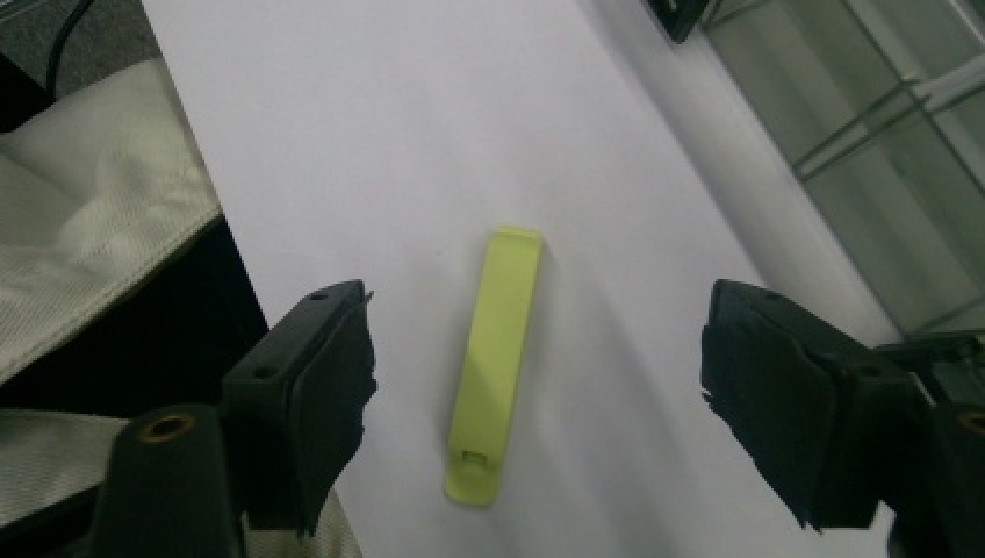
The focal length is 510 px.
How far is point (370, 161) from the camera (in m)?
0.140
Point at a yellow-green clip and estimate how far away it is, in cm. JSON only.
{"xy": [495, 361], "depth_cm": 11.7}
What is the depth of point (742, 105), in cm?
13.5
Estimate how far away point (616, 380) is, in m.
0.126
